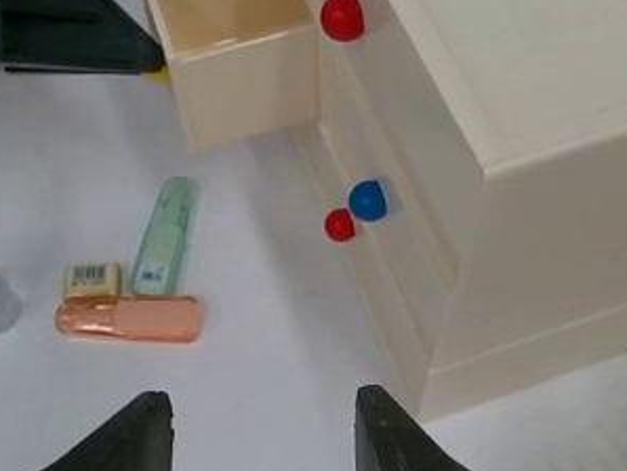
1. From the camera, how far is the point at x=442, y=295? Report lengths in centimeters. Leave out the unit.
32.6
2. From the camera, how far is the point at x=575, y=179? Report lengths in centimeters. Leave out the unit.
26.5
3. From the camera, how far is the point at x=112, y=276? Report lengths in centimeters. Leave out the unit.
48.8
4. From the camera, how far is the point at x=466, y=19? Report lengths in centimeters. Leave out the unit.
27.8
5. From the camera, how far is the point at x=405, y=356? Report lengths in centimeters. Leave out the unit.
43.3
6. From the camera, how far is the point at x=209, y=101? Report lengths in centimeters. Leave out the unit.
40.5
